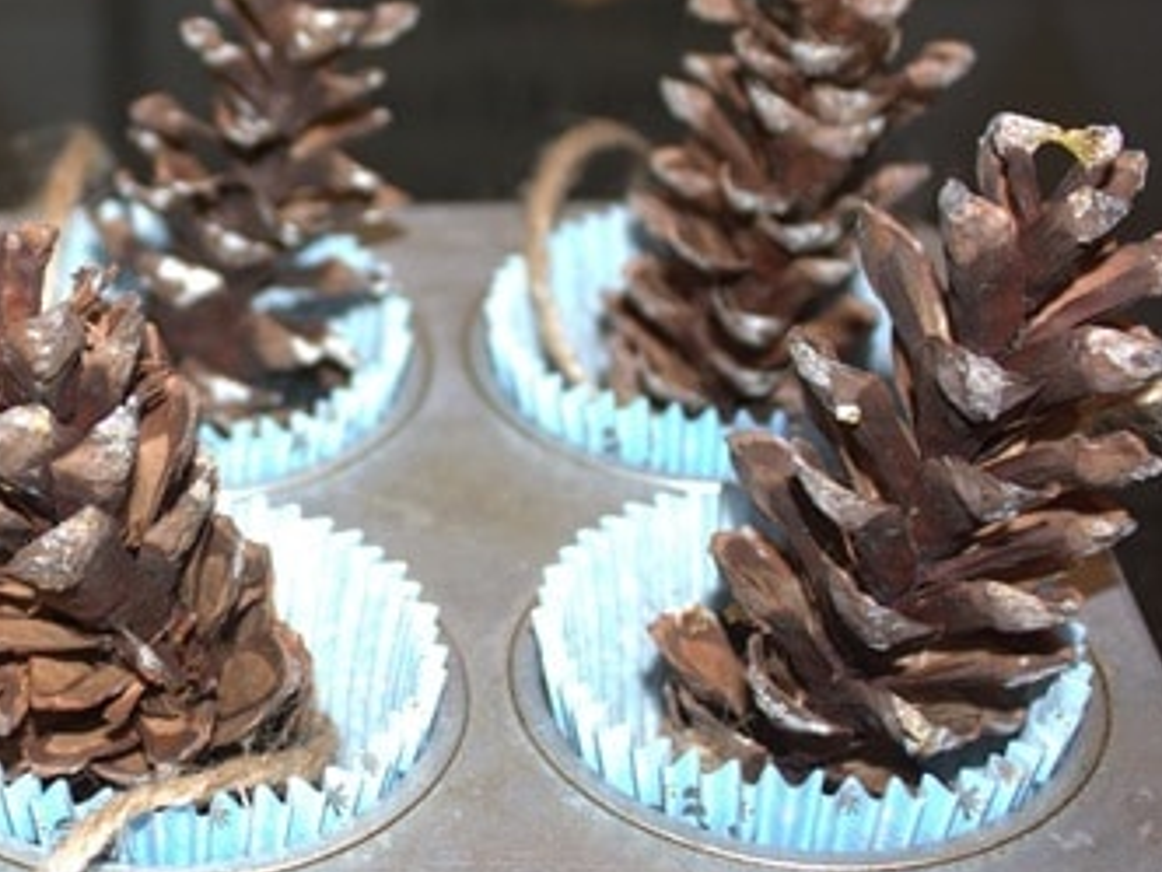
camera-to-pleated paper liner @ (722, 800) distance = 0.51 m
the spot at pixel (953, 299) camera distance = 0.47 m
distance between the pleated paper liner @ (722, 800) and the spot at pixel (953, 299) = 0.08 m
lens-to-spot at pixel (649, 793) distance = 0.51 m
